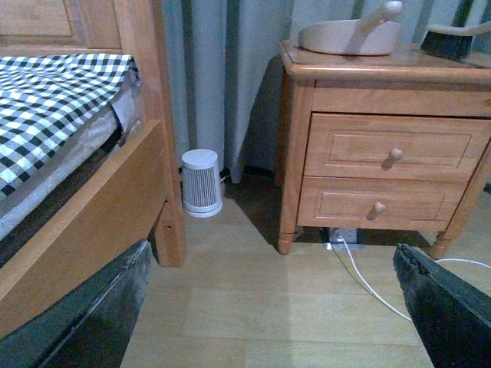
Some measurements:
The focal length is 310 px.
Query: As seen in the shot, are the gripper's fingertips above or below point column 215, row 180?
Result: Below.
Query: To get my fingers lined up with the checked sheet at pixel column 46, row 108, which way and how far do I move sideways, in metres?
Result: Left by 0.223 m.
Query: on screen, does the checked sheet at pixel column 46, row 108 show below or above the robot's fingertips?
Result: Above.
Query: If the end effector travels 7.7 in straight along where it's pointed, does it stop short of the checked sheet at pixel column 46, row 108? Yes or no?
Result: Yes.
